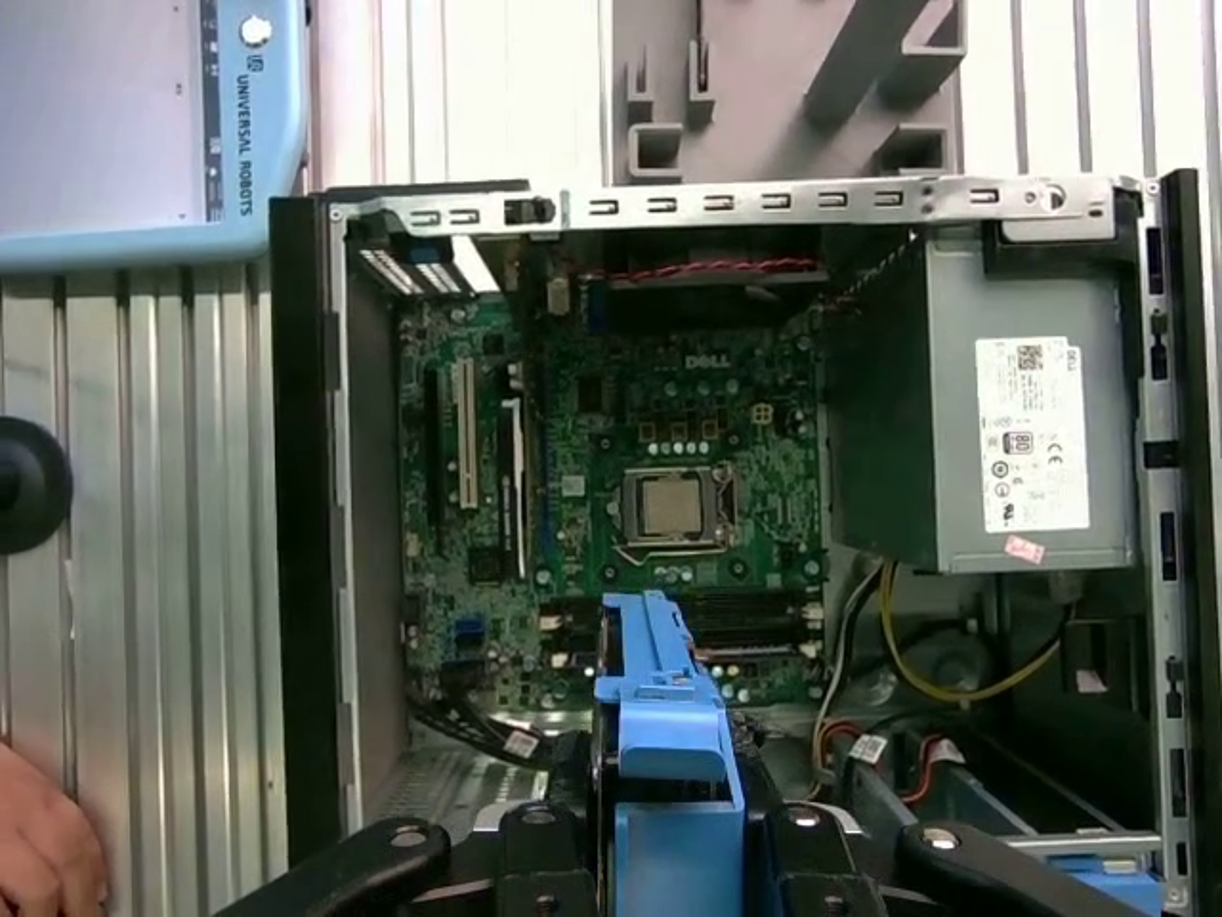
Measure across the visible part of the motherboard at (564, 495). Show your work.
Real span: about 24.1 cm
Endpoints: (404, 499), (818, 489)
Span in the image = sqrt((818 - 404)^2 + (499 - 489)^2) = 414 px
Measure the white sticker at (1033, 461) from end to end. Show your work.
Real span: about 7.7 cm
Endpoints: (1027, 339), (1037, 529)
Span in the image = sqrt((1037 - 1027)^2 + (529 - 339)^2) = 190 px
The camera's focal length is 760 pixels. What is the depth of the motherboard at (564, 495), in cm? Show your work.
Distance from the camera = focal length * real span / span in the image = 760 * 24.1 / 414 = 44.2 cm
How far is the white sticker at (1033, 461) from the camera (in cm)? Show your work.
Distance from the camera = focal length * real span / span in the image = 760 * 7.7 / 190 = 30.8 cm
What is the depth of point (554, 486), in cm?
44.1
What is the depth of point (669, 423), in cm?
44.1
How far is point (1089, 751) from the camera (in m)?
0.351
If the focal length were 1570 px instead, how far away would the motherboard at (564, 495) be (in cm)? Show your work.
Distance from the camera = focal length * real span / span in the image = 1570 * 24.1 / 414 = 91.4 cm
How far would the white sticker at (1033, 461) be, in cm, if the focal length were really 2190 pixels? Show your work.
Distance from the camera = focal length * real span / span in the image = 2190 * 7.7 / 190 = 88.8 cm
